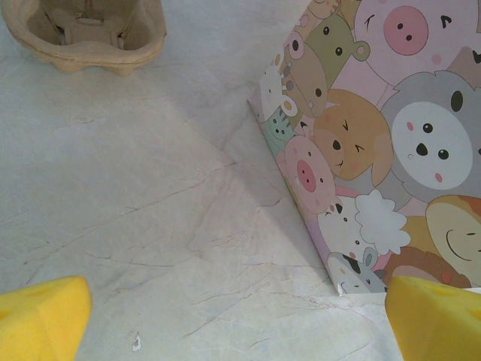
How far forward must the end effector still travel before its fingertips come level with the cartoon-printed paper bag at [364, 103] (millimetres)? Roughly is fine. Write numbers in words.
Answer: one hundred eighteen millimetres
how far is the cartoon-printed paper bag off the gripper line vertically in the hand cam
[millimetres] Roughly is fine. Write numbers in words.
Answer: up by thirty-six millimetres
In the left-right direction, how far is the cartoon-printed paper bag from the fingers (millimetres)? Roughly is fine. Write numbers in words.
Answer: right by eighty millimetres
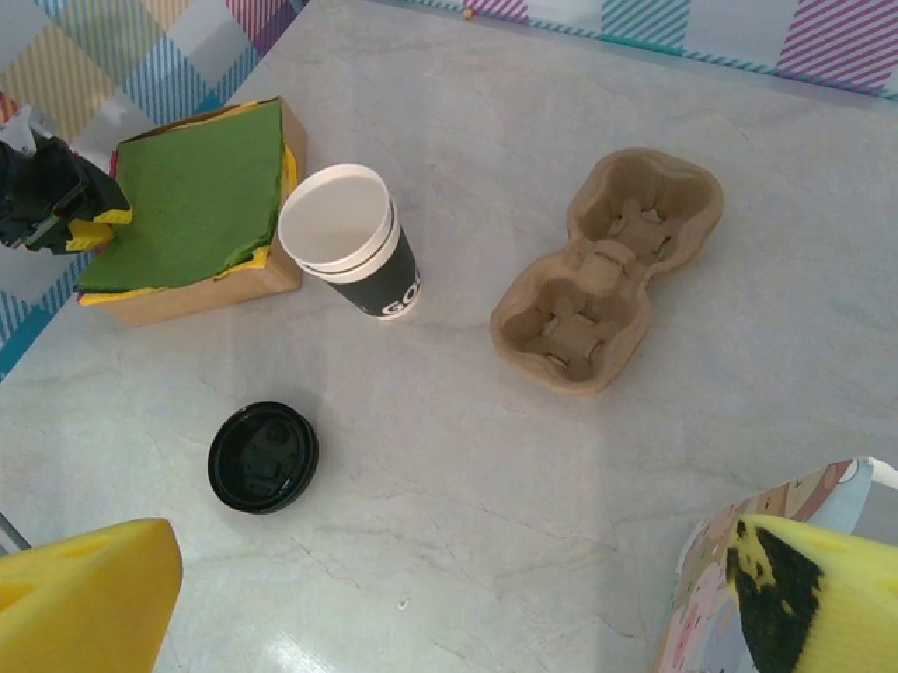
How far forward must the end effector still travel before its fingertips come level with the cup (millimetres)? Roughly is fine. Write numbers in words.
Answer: three hundred sixty-one millimetres
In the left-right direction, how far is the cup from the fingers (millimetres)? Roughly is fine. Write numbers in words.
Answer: left by eighty-three millimetres
